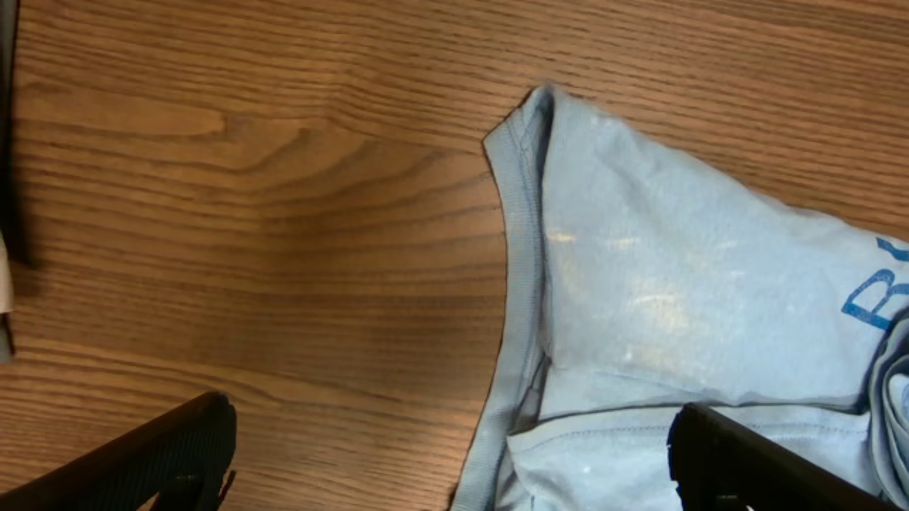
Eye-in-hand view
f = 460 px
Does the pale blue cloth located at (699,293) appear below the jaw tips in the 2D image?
No.
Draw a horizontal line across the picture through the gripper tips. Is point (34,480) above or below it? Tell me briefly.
In the picture, point (34,480) is below the gripper tips.
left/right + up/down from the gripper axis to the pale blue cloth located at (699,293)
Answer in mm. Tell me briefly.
It's 114 millimetres right and 38 millimetres down.
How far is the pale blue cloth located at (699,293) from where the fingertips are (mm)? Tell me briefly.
167 millimetres in a straight line.
